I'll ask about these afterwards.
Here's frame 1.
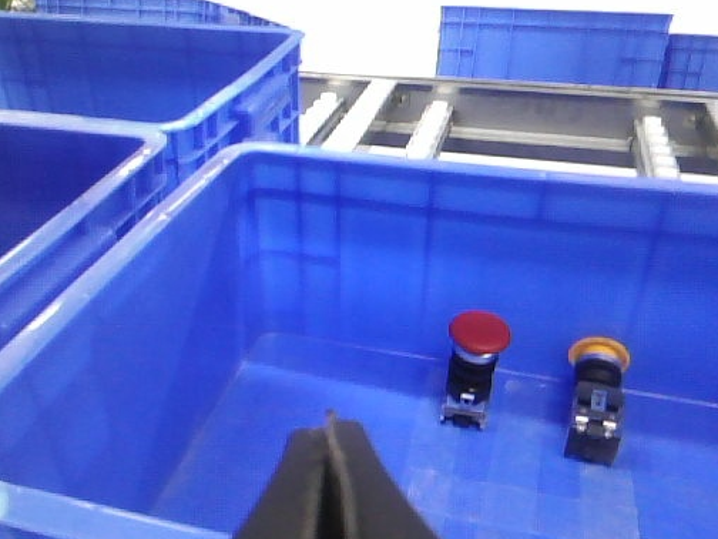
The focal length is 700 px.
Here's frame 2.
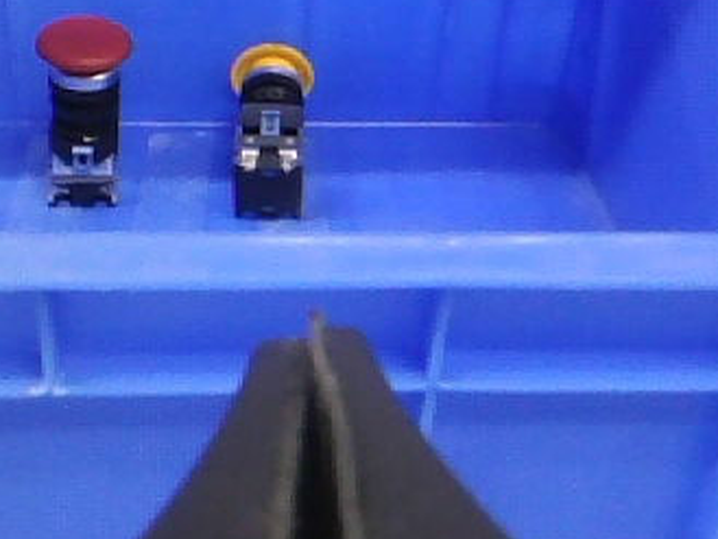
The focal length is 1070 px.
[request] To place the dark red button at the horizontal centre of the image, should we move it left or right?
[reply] right
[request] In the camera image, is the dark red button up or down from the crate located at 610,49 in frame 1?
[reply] down
